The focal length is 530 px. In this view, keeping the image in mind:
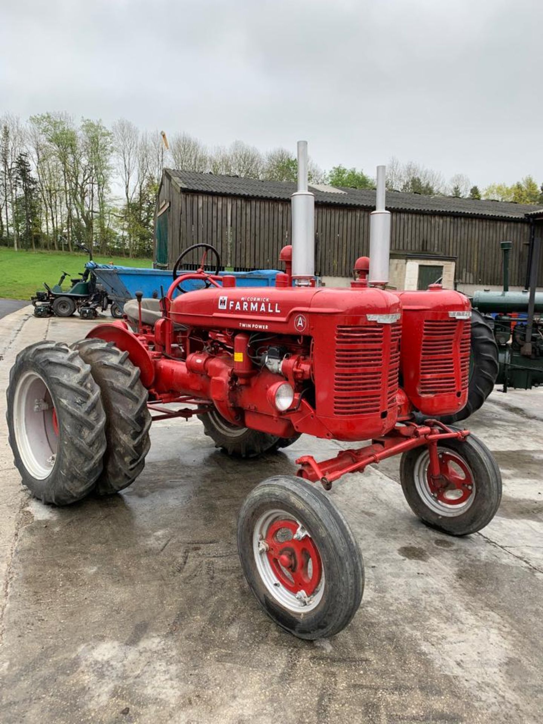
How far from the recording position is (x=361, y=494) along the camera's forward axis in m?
3.85

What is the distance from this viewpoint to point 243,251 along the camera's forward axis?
717 inches

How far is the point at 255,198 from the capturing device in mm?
18016

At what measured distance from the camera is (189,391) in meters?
3.56

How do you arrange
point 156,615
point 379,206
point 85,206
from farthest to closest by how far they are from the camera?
point 85,206
point 379,206
point 156,615

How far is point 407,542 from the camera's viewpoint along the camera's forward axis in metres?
3.12

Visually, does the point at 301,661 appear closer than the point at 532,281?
Yes

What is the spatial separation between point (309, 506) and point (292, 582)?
42 cm

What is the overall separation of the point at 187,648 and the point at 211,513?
1.27 metres

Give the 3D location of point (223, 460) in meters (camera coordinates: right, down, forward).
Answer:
(-0.40, 0.82, 4.45)

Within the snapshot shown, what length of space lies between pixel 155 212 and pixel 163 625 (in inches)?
862

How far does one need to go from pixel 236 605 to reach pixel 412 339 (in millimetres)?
1641

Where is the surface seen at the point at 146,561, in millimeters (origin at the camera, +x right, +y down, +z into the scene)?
(-653, 1047, 2789)

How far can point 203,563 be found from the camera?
9.14ft

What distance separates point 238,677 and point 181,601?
1.83 feet

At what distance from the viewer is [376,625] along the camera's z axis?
7.64ft

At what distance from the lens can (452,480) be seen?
126 inches

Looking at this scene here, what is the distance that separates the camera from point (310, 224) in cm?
239

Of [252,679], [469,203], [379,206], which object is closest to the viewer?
[252,679]

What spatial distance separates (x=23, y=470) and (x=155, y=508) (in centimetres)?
92

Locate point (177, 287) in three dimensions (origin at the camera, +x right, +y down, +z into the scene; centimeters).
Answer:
(-70, -55, 396)

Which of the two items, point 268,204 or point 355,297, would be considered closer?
point 355,297

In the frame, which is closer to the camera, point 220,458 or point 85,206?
point 220,458
